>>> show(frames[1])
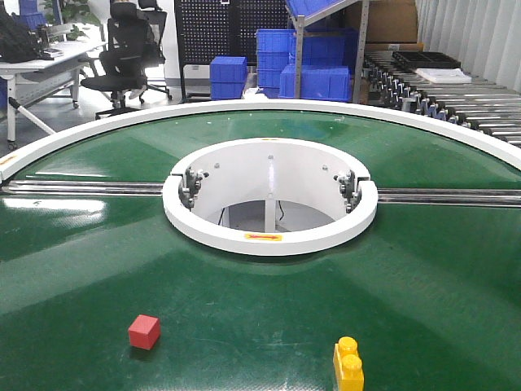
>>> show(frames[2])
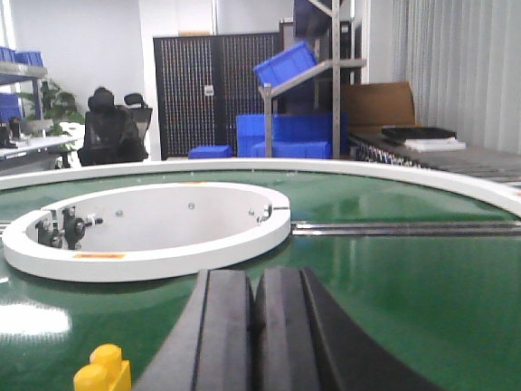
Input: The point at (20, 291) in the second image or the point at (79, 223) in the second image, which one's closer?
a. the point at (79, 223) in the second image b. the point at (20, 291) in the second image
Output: b.
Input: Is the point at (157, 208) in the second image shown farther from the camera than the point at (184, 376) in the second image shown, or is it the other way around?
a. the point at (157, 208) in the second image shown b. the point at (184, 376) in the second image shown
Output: a.
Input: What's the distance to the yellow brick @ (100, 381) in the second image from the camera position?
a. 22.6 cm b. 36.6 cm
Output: b.
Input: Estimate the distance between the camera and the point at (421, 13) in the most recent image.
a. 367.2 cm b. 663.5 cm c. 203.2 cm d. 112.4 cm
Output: a.
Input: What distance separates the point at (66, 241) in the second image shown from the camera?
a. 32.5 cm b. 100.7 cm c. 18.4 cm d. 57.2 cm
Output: b.
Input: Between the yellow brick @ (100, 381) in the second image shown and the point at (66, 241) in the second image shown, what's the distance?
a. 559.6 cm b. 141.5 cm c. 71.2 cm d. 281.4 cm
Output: c.
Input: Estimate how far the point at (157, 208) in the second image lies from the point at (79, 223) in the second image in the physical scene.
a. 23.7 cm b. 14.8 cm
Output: a.
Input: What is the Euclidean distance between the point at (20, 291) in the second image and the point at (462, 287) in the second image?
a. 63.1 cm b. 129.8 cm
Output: a.
